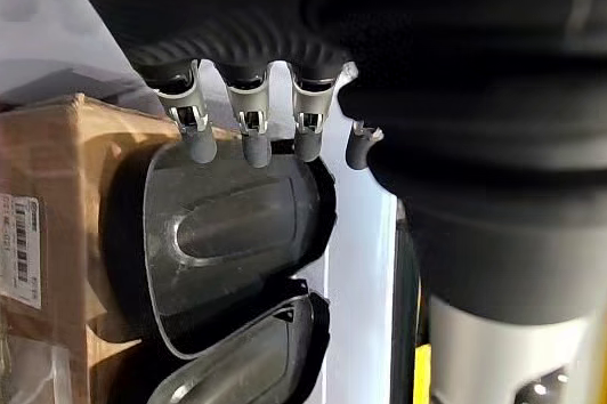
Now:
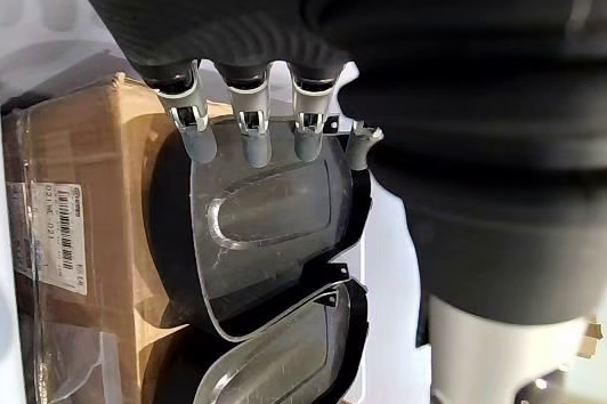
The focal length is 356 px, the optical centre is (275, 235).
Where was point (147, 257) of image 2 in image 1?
[102, 274]
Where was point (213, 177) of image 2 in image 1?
[174, 195]
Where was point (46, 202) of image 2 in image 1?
[3, 213]
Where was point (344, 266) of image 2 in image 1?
[303, 281]
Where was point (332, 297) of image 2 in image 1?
[290, 312]
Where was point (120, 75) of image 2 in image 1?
[80, 96]
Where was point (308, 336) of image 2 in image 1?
[268, 348]
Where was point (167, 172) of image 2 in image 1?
[123, 193]
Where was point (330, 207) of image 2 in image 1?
[294, 222]
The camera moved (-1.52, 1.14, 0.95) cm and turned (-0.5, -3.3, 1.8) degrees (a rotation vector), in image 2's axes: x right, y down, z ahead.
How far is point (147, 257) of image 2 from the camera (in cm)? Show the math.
In image 1: (102, 274)
Lens distortion: small
Without the rotation = (102, 274) rotated by (0.5, 3.3, -1.8) degrees = (128, 275)
Disparity in x = 128 − 147 = -19 px
Pixels from centre = 128 − 275 = -147 px
Depth = (focal length × move right − pixels from centre × move ahead) / disparity = (356 × (-1.52) − (-147) × 0.95) / (-19) = (-541.12 − (-139.65)) / (-19) = -401.47 / (-19) = 21.1 cm
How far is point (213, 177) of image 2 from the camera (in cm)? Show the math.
In image 1: (174, 195)
Lens distortion: small
Without the rotation = (174, 195) rotated by (0.5, 3.3, -1.8) degrees = (195, 195)
Disparity in x = 195 − 213 = -18 px
Pixels from centre = 195 − 275 = -80 px
Depth = (focal length × move right − pixels from centre × move ahead) / disparity = (356 × (-1.52) − (-80) × 0.95) / (-18) = (-541.12 − (-76)) / (-18) = -465.12 / (-18) = 25.8 cm
